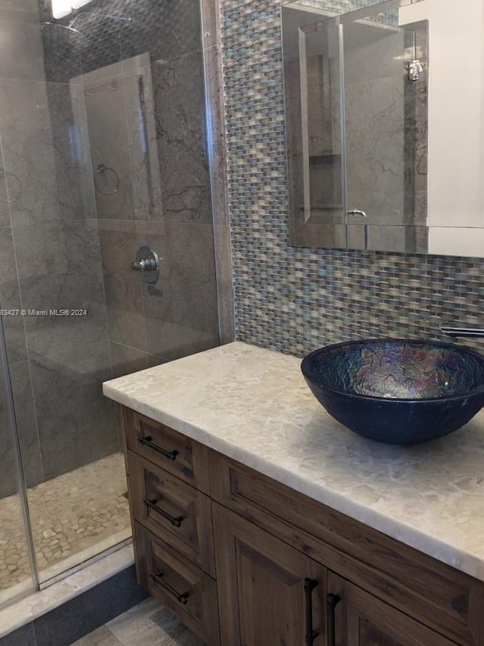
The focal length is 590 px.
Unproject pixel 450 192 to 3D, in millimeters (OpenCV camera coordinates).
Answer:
(516, -322, 1450)

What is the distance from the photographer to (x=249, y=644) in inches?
58.9

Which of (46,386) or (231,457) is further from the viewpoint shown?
(46,386)

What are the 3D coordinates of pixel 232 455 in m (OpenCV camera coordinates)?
(-0.02, 0.31, 1.36)

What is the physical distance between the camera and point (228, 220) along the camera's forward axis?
83.9 inches

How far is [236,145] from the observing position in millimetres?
2037

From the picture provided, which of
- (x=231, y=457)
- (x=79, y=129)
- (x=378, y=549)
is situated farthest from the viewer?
(x=79, y=129)

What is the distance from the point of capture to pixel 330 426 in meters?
1.41

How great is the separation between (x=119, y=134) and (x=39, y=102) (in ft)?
1.00

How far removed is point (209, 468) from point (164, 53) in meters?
1.45

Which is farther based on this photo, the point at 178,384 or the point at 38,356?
the point at 38,356

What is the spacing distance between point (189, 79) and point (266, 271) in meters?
0.73

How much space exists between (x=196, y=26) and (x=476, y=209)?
1.21m

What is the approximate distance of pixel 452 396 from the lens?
1.11 m

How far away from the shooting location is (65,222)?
2248 mm

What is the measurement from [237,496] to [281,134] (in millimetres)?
1111

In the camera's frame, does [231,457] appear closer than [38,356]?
Yes

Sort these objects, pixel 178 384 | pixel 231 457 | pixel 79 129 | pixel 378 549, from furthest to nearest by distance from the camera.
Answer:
pixel 79 129, pixel 178 384, pixel 231 457, pixel 378 549

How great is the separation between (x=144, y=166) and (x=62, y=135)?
322 mm

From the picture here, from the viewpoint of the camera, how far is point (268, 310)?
2052 mm

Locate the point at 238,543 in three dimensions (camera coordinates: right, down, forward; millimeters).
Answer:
(-8, 537, 1448)

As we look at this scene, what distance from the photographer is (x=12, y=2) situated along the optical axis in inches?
77.6

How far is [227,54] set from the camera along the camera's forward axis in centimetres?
198
